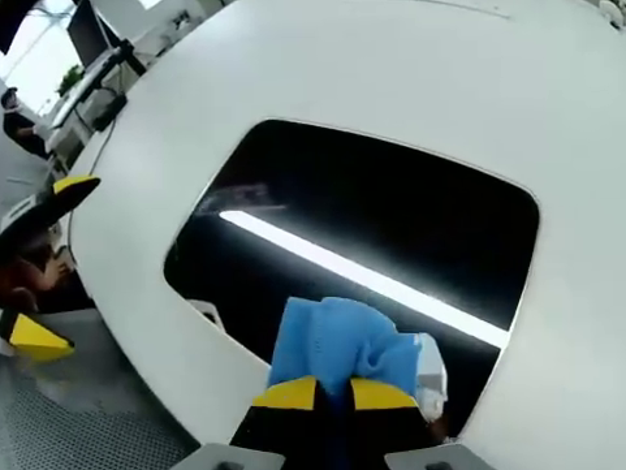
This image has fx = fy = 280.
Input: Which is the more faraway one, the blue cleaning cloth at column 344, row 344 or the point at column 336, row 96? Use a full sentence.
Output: Seen from the camera, of the blue cleaning cloth at column 344, row 344 and the point at column 336, row 96 the further one is the point at column 336, row 96.
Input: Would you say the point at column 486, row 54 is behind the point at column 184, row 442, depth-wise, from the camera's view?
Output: yes
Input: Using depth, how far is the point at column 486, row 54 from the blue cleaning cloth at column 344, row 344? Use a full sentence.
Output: The distance separating the point at column 486, row 54 and the blue cleaning cloth at column 344, row 344 is roughly 31.0cm.
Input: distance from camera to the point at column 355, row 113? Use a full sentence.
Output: The point at column 355, row 113 is at a depth of 20.4cm.
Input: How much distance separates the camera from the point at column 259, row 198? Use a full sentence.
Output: The z-distance from the camera to the point at column 259, row 198 is 19.0cm.
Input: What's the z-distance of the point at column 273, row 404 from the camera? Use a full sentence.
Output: Along the camera's viewing axis, the point at column 273, row 404 is 7.8cm out.
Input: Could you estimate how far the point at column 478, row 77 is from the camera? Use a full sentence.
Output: In this image, the depth of the point at column 478, row 77 is roughly 18.9cm.
